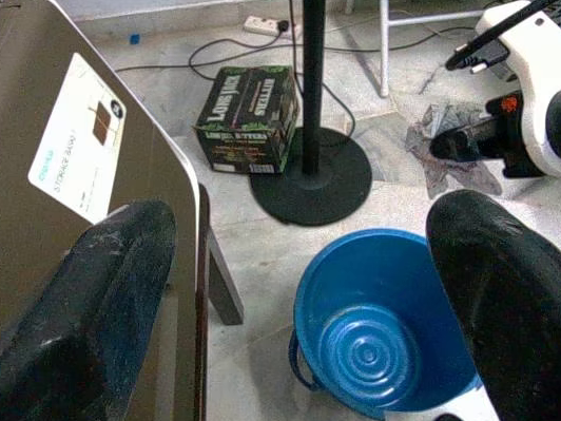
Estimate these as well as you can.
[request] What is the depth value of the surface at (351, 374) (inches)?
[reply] Roughly 31.1 in from the viewpoint.
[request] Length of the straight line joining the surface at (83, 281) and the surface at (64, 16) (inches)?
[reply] That's roughly 9.6 in.
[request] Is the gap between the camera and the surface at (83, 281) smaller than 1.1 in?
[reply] No.
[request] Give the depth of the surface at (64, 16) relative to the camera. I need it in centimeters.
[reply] Its depth is about 24.7 cm.
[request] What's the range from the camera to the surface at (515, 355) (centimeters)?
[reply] Looks like 7.1 cm.
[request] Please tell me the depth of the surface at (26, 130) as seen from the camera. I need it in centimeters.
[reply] 19.8 cm.
